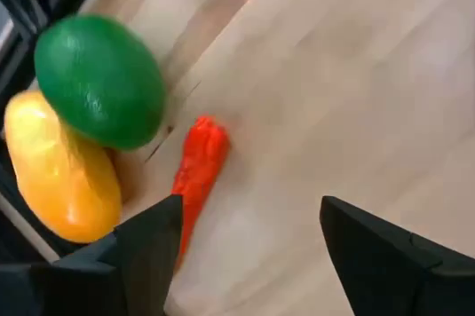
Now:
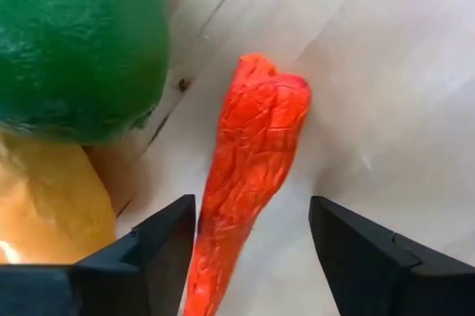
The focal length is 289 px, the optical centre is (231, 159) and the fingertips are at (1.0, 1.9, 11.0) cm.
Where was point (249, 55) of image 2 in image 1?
[201, 117]
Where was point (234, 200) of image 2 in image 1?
[188, 185]
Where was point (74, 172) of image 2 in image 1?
[106, 169]
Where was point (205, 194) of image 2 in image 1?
[174, 185]
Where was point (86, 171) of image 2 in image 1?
[112, 171]
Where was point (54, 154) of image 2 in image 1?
[99, 158]
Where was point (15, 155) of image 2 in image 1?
[80, 156]
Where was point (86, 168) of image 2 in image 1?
[112, 171]
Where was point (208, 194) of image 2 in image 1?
[176, 184]
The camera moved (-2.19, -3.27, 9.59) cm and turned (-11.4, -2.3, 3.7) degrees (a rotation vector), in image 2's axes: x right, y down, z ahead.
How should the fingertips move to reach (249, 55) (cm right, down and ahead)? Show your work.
Same point in image 1: (201, 117)
Lens distortion: small
Corrected for the turn = (201, 117) rotated by (11.4, 2.3, -3.7) degrees = (207, 58)
Shift in x = 207 − 249 = -42 px
Pixels from centre = 207 − 231 = -24 px
Depth = (focal length × move right − pixels from centre × move ahead) ÷ shift = (289 × (-2.19) − (-24) × 9.59) ÷ (-42) = (-632.91 − (-230.16)) ÷ (-42) = -402.75 ÷ (-42) = 9.6 cm
Right of the camera = (x − centre x) × depth ÷ focal length = (249 − 231) × 9.6 ÷ 289 = 0.6 cm
Down from the camera = (y − centre y) × depth ÷ focal length = (55 − 159) × 9.6 ÷ 289 = -3.5 cm
Offset = (right, down, depth) − fingertips = (0.6, -3.5, 9.6) − (1.0, 1.9, 11.0) = (-0.4, -5.4, -1.4) cm
Between the fingers? no
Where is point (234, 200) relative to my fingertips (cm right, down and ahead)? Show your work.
Same point in image 1: (188, 185)
Lens distortion: small
Corrected for the turn = (188, 185) rotated by (11.4, 2.3, -3.7) degrees = (200, 130)
Shift in y = 130 − 200 = -70 px
Pixels from centre = 130 − 159 = -29 px
Depth = (focal length × move down − pixels from centre × move ahead) ÷ shift = (289 × (-3.27) − (-29) × 9.59) ÷ (-70) = (-945.03 − (-278.11)) ÷ (-70) = -666.92 ÷ (-70) = 9.5 cm
Right of the camera = (x − centre x) × depth ÷ focal length = (234 − 231) × 9.5 ÷ 289 = 0.1 cm
Down from the camera = (y − centre y) × depth ÷ focal length = (200 − 159) × 9.5 ÷ 289 = 1.3 cm
Offset = (right, down, depth) − fingertips = (0.1, 1.3, 9.5) − (1.0, 1.9, 11.0) = (-0.9, -0.6, -1.5) cm
Between the fingers? maybe
